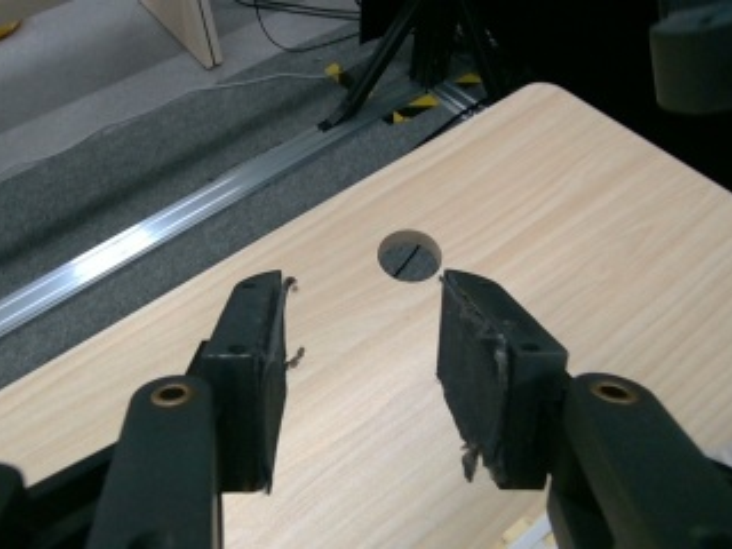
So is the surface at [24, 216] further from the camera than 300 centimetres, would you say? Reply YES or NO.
NO
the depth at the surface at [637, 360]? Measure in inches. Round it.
Approximately 14 inches
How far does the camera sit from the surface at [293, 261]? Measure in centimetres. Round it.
Approximately 38 centimetres
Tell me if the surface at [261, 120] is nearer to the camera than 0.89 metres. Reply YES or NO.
NO
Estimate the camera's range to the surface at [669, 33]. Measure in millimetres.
Approximately 123 millimetres
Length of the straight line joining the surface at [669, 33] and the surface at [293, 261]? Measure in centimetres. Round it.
Approximately 29 centimetres
